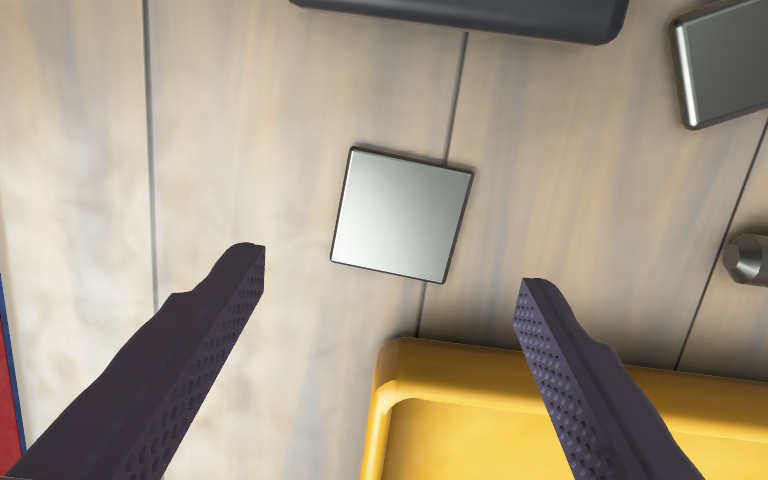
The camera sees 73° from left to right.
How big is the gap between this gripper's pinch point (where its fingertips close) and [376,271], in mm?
95

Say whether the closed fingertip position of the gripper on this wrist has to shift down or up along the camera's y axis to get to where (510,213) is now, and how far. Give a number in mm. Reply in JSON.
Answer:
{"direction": "up", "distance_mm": 27}

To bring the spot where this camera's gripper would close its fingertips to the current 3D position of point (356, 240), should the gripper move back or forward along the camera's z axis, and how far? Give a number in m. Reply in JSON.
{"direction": "forward", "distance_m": 0.088}

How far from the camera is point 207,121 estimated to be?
24.3 cm

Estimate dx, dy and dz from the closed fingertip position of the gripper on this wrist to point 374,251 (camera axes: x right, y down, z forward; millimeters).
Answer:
(-7, -9, 90)

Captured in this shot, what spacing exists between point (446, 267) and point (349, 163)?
0.070 m

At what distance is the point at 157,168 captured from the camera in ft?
0.827

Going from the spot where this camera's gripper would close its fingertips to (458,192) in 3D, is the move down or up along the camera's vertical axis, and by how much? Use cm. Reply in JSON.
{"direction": "up", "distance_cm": 3.7}

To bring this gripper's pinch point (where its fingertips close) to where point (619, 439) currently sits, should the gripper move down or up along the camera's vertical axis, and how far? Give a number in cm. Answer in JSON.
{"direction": "down", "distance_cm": 2.3}

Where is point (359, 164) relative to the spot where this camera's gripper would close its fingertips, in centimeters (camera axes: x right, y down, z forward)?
(-1.4, -4.9, 7.5)

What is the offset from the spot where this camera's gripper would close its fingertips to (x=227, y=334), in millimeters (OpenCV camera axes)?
(-42, 9, -37)

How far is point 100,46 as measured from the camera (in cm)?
23.4

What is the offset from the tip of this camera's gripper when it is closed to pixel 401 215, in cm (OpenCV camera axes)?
(0.6, -2.6, 8.3)

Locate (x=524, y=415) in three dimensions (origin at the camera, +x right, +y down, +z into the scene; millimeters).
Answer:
(77, 96, 286)

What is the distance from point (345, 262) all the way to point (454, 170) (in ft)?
0.230

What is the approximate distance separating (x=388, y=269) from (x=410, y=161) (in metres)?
0.055

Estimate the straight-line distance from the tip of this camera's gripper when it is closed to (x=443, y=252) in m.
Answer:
0.093

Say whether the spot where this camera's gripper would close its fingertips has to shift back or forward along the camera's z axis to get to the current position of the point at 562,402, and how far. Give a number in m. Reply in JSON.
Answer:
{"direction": "back", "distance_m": 0.048}

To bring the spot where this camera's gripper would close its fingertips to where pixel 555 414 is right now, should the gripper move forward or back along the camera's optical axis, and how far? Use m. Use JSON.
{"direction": "back", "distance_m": 0.046}

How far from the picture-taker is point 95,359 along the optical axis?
0.957 ft
